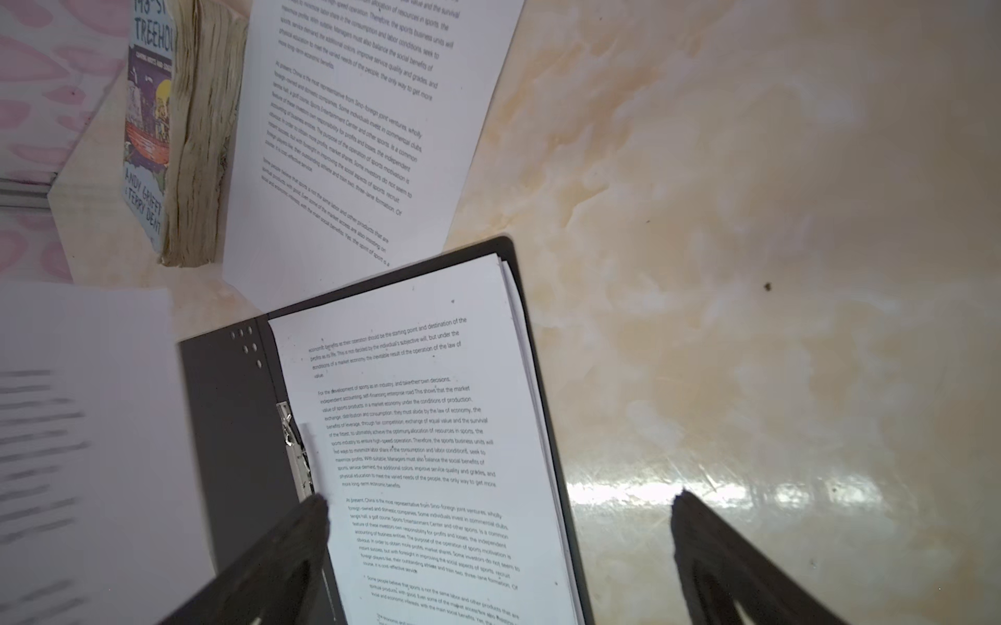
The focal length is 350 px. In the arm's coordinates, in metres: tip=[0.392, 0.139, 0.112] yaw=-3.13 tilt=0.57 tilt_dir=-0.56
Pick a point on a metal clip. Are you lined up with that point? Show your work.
Metal clip: pixel (295, 455)
Spot straight below the gripper: (585, 385)
Error right in the picture: about -0.228 m
Error up in the picture: about -0.089 m
Picture right, in the arm's axes = (cos(yaw), sin(yaw)) = (cos(-3.13), sin(-3.13)) = (-1.000, -0.012)
Picture up, in the arm's axes = (-sin(yaw), cos(yaw)) = (0.012, -1.000)
Move = error right * picture right + error up * picture up = -0.228 * (-1.000, -0.012) + (-0.089) * (0.012, -1.000) = (0.227, 0.092) m
Target = tip + move = (0.392, 0.139) + (0.227, 0.092) = (0.619, 0.231) m
Distance to move = sqrt(0.227^2 + 0.092^2) = 0.245 m
Lined up (within 0.02 m)? 0.245 >= 0.02, so no
